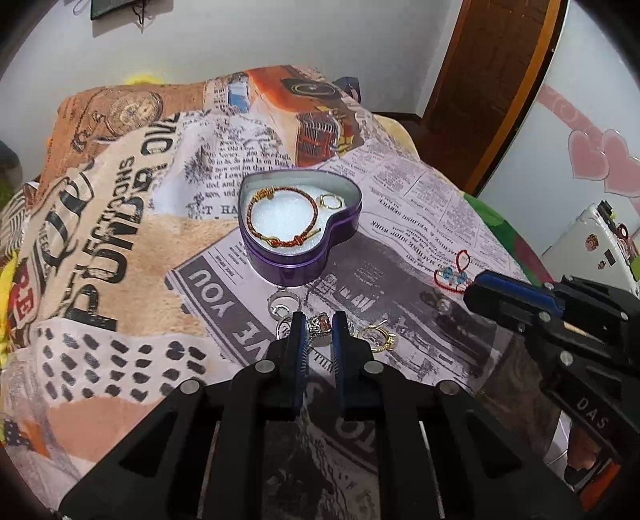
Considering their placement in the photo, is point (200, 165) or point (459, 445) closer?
point (459, 445)

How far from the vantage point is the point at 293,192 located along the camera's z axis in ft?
0.653

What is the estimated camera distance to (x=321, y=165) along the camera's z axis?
0.257m

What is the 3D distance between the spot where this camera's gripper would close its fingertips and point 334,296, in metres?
0.037

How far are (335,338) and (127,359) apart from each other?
0.122 m

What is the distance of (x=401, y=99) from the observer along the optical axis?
5.358 ft

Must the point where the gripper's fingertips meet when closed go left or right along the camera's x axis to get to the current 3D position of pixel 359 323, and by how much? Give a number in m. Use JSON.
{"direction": "right", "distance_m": 0.025}

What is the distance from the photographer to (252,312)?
155 millimetres

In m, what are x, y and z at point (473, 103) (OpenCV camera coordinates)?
(1.112, -1.126, 1.268)

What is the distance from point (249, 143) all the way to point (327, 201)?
133 millimetres

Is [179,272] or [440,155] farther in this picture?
[440,155]

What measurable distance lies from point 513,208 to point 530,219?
4.03 inches

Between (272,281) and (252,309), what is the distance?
2.5 cm

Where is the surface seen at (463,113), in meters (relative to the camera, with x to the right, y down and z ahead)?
(1.076, -1.088, 1.389)

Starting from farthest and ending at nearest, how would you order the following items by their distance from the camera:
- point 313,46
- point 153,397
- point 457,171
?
point 457,171
point 313,46
point 153,397

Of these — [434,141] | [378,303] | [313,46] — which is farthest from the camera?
[434,141]

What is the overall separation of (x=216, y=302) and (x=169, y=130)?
232 millimetres

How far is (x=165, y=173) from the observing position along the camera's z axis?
0.191 m

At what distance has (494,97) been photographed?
1.090 meters

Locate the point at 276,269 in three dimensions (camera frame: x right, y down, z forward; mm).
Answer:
(-29, 7, 157)

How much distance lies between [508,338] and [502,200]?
1.124 m

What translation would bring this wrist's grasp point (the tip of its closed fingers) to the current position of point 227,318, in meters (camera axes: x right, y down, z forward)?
(-0.060, 0.004, 0.018)

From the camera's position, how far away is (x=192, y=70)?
0.819 meters

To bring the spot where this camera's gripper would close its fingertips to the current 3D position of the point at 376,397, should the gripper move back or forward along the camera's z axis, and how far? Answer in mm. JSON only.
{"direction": "back", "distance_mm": 63}

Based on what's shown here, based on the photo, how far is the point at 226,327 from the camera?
14.3cm

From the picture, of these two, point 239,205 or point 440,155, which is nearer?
point 239,205

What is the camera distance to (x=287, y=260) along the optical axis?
15.0cm
